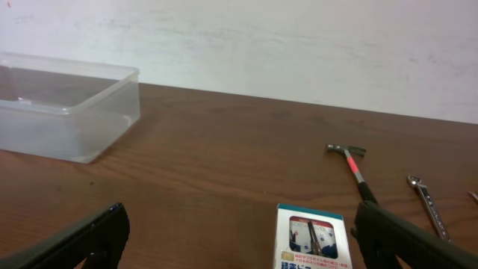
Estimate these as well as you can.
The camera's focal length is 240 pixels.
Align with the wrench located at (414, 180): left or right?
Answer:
right
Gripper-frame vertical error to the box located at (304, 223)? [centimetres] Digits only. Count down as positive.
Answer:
13.6
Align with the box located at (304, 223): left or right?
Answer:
right
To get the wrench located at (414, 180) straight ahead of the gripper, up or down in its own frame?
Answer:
down
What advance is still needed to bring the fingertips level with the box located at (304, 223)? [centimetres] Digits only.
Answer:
13.5
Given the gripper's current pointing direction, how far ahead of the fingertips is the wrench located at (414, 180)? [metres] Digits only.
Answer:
0.239
